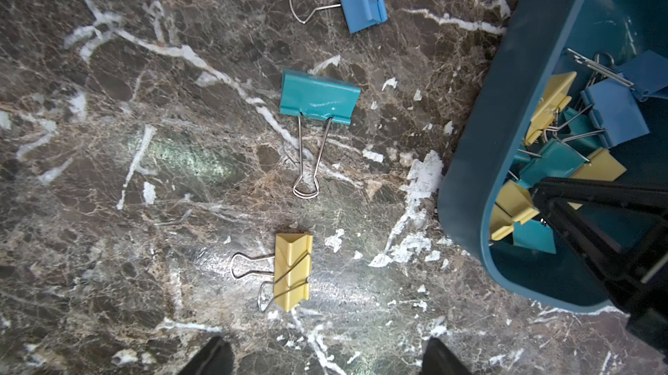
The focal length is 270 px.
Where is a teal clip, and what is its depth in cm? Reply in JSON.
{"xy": [316, 97], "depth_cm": 17.7}
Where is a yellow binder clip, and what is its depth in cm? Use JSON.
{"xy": [291, 256], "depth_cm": 18.8}
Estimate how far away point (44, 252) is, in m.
0.172
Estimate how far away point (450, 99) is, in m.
0.214
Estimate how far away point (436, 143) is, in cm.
21.9
